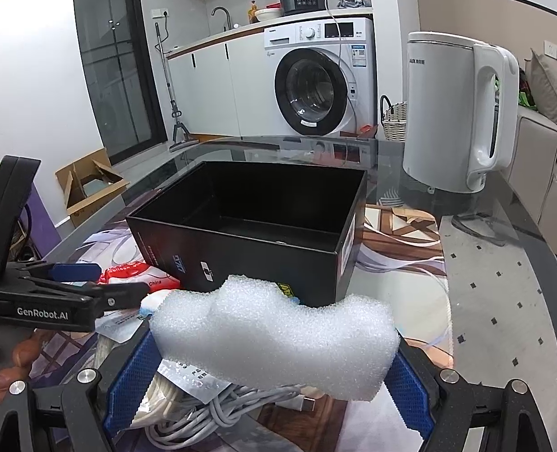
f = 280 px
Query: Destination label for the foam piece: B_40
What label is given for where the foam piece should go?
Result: The foam piece should go to B_40.
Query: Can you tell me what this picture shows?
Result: A gripper is at a piece of white foam in front of an open black box on a cluttered glass table, with a kettle to the right and a washing machine in the background.
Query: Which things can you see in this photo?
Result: I can see a white foam piece, an open black box, a white kettle, bundled cables, a glass table, a washing machine, an open cardboard box and parts of a gripper.
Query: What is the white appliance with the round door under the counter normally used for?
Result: It is normally used for washing clothes.
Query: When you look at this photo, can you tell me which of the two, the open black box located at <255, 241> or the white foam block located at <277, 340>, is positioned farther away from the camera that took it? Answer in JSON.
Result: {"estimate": "open black box"}
